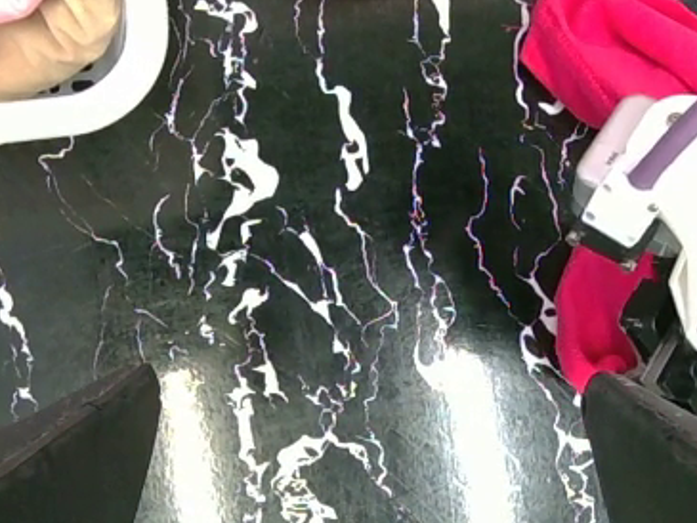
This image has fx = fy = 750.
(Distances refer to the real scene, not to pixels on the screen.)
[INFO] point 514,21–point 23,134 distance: 247 mm.
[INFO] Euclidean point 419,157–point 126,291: 157 mm.
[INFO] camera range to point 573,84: 366 mm.
